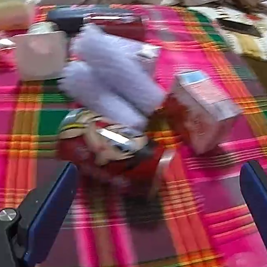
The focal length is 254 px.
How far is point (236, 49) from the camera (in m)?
0.683
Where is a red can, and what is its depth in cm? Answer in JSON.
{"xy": [108, 146], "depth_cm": 17.9}
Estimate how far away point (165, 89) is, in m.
0.313
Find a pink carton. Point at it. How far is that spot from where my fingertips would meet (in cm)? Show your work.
Where the fingertips would meet: at (157, 163), depth ≈ 13.1 cm
Pink carton: at (203, 111), depth ≈ 22.9 cm
Forward = object depth - fingertip depth = 22.9 - 13.1 = 9.8 cm
Right of the fingertips ≈ 4.2 cm
Down from the fingertips ≈ -2.2 cm
Total distance = sqrt(forward^2 + right^2 + down^2) = sqrt(9.8^2 + 4.2^2 + (-2.2)^2) = 10.9 cm
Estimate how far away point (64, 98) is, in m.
0.273
